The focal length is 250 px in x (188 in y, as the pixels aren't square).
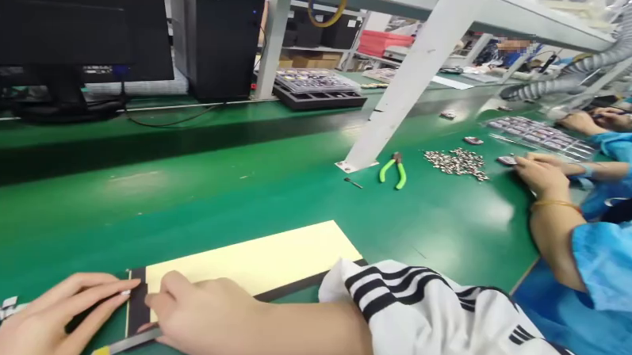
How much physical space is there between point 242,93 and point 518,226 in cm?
70.4

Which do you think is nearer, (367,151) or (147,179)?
(147,179)

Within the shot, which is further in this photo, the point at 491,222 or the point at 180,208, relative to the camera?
the point at 491,222

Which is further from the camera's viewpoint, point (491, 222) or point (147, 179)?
point (491, 222)

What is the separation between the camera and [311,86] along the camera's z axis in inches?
29.46

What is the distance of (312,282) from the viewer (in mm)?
322

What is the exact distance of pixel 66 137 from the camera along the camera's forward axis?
16.19 inches

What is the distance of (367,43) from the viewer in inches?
75.52

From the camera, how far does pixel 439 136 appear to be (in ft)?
2.436

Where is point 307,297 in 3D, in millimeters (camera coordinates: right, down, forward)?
(-12, 171, 311)

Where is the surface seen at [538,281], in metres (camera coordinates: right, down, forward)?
(0.405, 0.245, 0.573)

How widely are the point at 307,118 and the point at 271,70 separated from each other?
0.670 feet

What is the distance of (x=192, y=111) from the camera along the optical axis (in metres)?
0.558

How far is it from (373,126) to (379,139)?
0.125 ft

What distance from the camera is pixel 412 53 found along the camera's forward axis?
0.335m

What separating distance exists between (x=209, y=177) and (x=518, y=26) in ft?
2.174

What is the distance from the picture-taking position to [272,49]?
562mm

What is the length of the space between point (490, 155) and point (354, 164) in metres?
0.426

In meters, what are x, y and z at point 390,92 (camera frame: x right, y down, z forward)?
(0.120, -0.181, 0.386)

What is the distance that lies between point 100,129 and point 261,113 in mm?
376

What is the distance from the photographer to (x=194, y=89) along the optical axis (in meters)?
0.591
